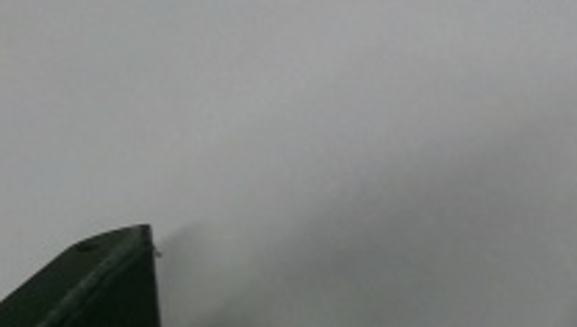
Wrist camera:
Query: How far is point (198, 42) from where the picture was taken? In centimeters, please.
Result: 14.2
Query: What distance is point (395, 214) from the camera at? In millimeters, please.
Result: 114
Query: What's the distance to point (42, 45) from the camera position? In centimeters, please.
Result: 14.9
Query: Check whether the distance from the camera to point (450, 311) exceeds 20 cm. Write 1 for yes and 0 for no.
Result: 0
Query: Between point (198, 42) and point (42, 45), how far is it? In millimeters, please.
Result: 37
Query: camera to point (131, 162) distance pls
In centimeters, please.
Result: 12.9
